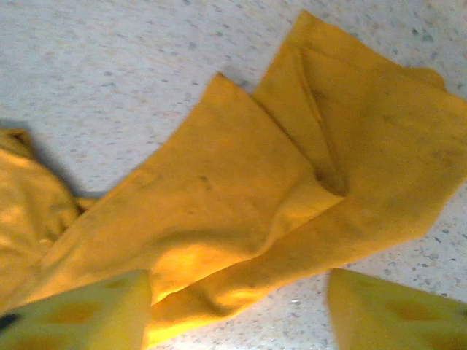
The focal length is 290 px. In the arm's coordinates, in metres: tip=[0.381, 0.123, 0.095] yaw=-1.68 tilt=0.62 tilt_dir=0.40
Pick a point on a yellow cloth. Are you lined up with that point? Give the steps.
Yellow cloth: pixel (279, 185)
Where the gripper would land if it went straight down: (279, 248)
Error right in the image ≈ 0.000 m
Error up in the image ≈ 0.035 m
Image right, in the arm's axes = (cos(yaw), sin(yaw)) = (cos(-1.68), sin(-1.68)) = (-0.109, -0.994)
Image up, in the arm's axes = (-sin(yaw), cos(yaw)) = (0.994, -0.109)
Move = error right × image right + error up × image up = 0.000 × (-0.109, -0.994) + 0.035 × (0.994, -0.109) = (0.035, -0.004) m
Goal = tip + move = (0.381, 0.123) + (0.035, -0.004) = (0.416, 0.119) m
Length of the move = √(0.035² + (-0.004)²) = 0.035 m
Lined up (within 0.02 m)? 0.035 ≥ 0.02, so no
